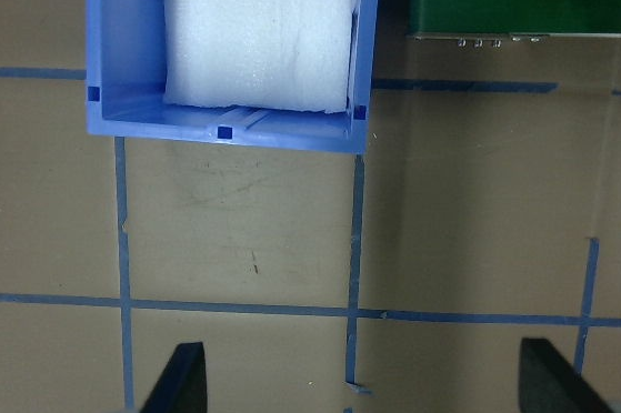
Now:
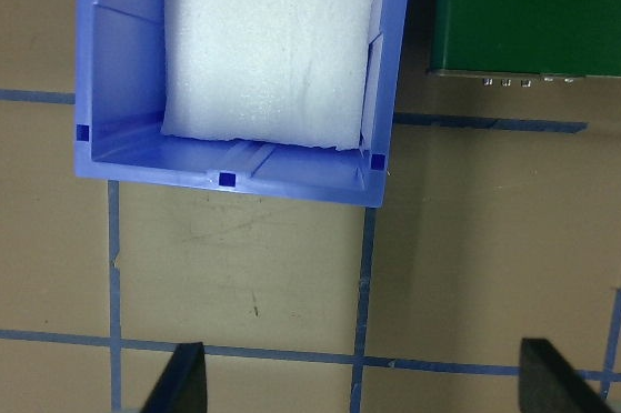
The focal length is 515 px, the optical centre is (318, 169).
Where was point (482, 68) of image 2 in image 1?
[455, 29]
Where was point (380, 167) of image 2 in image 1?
[362, 116]
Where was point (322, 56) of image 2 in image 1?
[310, 25]
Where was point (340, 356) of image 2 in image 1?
[335, 310]
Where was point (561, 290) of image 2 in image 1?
[539, 241]
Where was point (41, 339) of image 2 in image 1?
[56, 302]
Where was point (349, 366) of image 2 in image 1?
[344, 319]
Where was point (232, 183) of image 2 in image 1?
[229, 136]
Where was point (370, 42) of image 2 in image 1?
[353, 11]
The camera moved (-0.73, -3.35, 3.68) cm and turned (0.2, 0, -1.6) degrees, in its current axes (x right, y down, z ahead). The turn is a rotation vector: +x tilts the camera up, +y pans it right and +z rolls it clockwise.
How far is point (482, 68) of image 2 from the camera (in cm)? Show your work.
Same point in image 1: (455, 29)
Lens distortion: small
Without the rotation = (455, 29) rotated by (-0.2, 0, 1.6) degrees = (459, 35)
Shift in y = 35 - 68 = -33 px
Pixels from centre = 35 - 169 = -134 px
Depth = (focal length * move down - pixels from centre * move ahead) / shift = (515 * (-3.35) - (-134) * 3.68) / (-33) = (-1725.25 - (-493.12)) / (-33) = -1232.13 / (-33) = 37.3 cm
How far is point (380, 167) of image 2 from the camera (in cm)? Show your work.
Same point in image 1: (362, 116)
Lens distortion: small
Without the rotation = (362, 116) rotated by (-0.2, 0, 1.6) degrees = (363, 119)
Shift in y = 119 - 167 = -48 px
Pixels from centre = 119 - 169 = -50 px
Depth = (focal length * move down - pixels from centre * move ahead) / shift = (515 * (-3.35) - (-50) * 3.68) / (-48) = (-1725.25 - (-184)) / (-48) = -1541.25 / (-48) = 32.1 cm
